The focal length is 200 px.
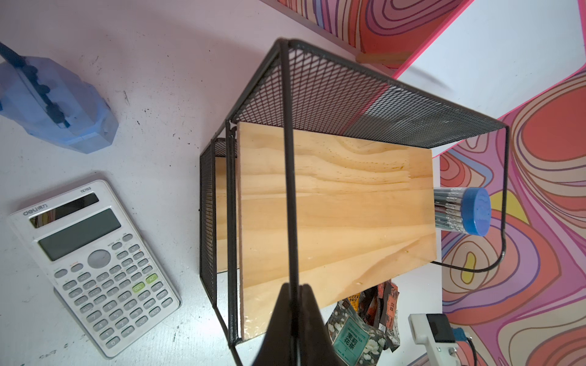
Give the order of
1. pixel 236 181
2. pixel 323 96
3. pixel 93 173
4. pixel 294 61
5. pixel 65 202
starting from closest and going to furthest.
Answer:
pixel 294 61 < pixel 323 96 < pixel 236 181 < pixel 65 202 < pixel 93 173

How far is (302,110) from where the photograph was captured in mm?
140

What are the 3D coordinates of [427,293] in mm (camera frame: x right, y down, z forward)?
(388, 305, 587)

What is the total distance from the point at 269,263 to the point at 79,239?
0.702 feet

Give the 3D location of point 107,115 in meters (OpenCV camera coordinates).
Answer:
(-0.187, -0.061, 0.206)

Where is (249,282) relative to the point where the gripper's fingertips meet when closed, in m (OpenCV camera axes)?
(-0.031, 0.018, 0.051)

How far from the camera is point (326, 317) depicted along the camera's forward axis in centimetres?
38.8

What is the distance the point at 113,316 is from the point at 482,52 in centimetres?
54.2

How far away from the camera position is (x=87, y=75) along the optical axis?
0.23 meters

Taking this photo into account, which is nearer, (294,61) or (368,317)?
(294,61)

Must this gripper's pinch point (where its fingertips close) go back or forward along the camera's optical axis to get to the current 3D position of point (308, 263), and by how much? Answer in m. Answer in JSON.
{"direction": "forward", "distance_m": 0.076}

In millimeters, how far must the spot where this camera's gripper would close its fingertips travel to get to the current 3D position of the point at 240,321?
78

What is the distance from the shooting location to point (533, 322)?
552 millimetres

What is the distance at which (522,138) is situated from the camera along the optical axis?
57.8 centimetres

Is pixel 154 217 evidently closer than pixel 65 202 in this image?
No

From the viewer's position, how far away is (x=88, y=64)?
23.3 centimetres

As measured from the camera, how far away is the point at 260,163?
6.04 inches

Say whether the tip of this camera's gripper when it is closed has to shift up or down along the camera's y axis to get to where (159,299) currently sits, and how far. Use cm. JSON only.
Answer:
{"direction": "down", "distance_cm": 8.4}

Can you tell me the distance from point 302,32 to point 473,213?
0.40 m

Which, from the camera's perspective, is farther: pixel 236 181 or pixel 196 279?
pixel 196 279

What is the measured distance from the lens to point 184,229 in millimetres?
274

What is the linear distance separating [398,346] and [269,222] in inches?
21.71

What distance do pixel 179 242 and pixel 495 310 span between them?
0.88 m

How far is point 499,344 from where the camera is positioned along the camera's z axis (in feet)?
1.99

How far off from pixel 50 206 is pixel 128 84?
14.8 centimetres

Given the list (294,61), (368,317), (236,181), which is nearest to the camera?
(294,61)

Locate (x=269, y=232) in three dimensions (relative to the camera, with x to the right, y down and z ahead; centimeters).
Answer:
(-1.8, 3.7, 15.5)
